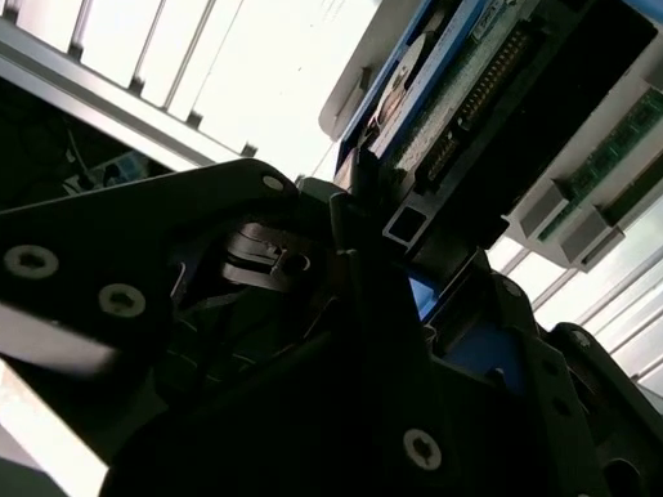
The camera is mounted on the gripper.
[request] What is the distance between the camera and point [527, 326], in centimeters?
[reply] Estimated at 11.2 cm.
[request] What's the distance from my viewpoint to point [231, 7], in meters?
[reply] The depth is 0.292 m.
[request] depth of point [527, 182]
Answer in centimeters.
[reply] Roughly 12.2 cm.
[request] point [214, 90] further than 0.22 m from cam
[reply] yep
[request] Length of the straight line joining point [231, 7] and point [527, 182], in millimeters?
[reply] That's roughly 235 mm.
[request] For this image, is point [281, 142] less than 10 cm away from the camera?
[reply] nope
